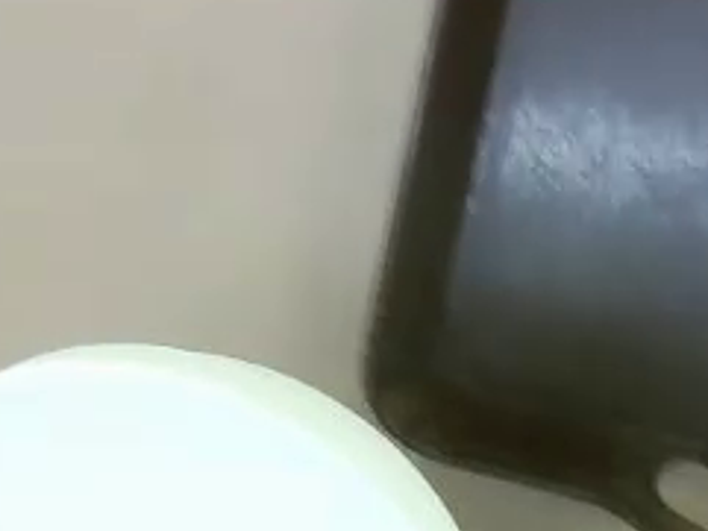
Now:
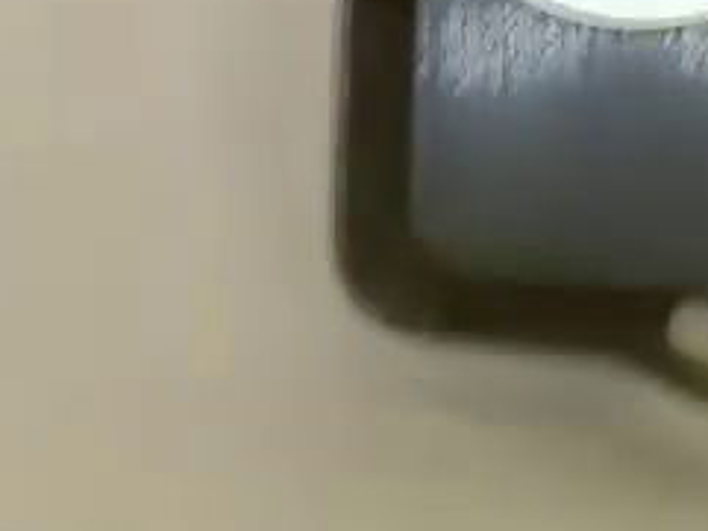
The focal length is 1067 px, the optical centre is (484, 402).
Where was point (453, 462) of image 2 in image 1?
out of view
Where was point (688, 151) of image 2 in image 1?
[703, 317]
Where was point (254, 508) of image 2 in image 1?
out of view
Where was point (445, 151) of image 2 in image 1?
[477, 283]
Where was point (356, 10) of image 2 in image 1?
[415, 142]
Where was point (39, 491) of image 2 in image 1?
out of view
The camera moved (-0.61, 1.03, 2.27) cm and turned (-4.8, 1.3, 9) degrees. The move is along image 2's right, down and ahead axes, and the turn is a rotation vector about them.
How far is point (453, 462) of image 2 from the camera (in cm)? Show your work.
Match in image 1: out of view, so can't triangulate
Depth by eye: about 35.6 cm
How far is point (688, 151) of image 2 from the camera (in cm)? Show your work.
Match in image 1: (703, 317)
Lens distortion: too large to triangulate
Depth by eye: about 31.2 cm
